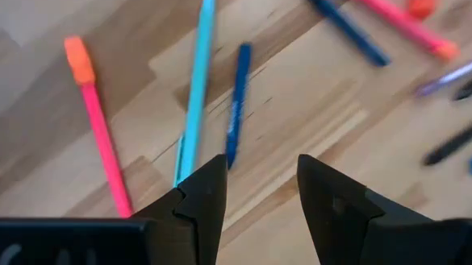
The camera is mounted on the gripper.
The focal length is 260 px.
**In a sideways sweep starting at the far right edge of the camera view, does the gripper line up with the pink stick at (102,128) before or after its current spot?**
After.

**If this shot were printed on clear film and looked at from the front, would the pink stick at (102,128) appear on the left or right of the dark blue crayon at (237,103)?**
Left.

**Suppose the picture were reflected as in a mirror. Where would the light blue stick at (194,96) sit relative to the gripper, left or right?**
Right.

